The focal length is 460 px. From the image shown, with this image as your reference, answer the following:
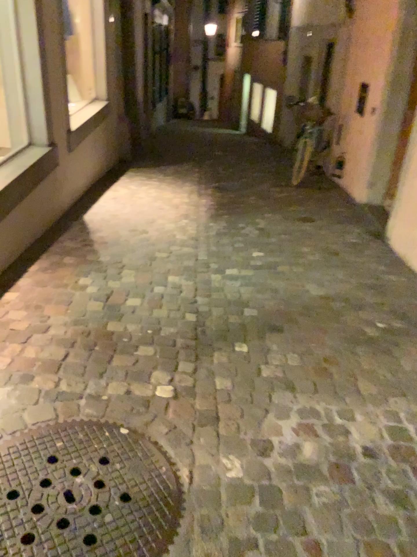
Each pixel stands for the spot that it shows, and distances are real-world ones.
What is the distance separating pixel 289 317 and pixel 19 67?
275 centimetres

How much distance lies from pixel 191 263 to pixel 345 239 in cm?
161

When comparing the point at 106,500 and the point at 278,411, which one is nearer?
the point at 106,500

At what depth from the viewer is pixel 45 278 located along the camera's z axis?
2.87 m

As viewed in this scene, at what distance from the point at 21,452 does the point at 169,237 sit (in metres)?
2.56

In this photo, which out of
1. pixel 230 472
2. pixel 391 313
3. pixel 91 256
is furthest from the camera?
pixel 91 256

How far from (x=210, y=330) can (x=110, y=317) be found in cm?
55

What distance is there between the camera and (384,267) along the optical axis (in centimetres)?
355

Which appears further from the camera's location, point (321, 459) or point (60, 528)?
point (321, 459)

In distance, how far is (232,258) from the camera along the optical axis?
3.59 metres

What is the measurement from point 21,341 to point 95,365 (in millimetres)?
397

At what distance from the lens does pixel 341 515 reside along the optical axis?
1467 millimetres

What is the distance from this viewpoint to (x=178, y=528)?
1387mm

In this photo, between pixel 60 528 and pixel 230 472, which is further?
pixel 230 472

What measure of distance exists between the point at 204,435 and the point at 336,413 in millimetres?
577

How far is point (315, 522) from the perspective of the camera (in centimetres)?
144

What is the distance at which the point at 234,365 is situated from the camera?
7.31 feet

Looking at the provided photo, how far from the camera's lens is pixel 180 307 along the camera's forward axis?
2.75 m

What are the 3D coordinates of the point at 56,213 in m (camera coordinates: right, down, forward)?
(-1.30, -0.51, 3.99)

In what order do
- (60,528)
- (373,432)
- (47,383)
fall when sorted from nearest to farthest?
(60,528), (373,432), (47,383)

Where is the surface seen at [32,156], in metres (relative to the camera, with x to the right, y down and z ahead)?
(-1.31, -0.87, 3.47)

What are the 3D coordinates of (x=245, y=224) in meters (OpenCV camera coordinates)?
(0.37, -0.47, 4.53)

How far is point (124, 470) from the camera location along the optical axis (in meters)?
1.58
